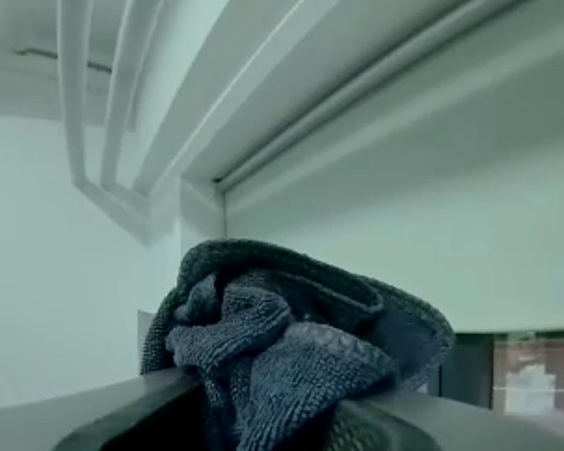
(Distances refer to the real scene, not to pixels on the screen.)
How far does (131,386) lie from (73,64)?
108.9cm

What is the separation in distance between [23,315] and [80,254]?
527mm

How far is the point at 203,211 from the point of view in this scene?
4.057 ft

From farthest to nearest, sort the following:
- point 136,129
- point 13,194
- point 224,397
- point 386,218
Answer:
point 136,129 → point 13,194 → point 386,218 → point 224,397

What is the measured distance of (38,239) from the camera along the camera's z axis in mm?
1385

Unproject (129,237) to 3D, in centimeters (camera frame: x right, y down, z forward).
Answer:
(-104.2, 8.1, 176.0)

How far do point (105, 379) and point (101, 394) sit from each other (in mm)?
1920

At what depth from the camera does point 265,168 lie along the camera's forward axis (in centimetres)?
104.3

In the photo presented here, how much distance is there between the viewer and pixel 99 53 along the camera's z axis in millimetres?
1878

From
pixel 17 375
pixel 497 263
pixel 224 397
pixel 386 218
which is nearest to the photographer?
pixel 224 397

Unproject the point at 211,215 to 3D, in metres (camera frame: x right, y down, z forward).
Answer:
(-0.320, -0.047, 1.249)

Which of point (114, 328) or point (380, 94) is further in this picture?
point (114, 328)

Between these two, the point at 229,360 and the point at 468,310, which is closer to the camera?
the point at 229,360

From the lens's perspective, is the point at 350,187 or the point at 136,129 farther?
the point at 136,129

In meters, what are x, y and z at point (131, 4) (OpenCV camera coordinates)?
(-0.390, -0.601, 0.581)

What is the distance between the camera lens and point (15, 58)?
1.475 metres

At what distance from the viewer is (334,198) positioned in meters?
0.759

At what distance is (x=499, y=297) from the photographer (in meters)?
0.418

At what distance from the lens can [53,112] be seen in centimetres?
161.3

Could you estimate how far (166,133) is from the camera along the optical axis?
120.3 centimetres

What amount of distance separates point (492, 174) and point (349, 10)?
0.415 metres

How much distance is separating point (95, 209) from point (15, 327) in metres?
0.911

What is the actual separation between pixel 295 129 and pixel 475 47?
0.531 metres
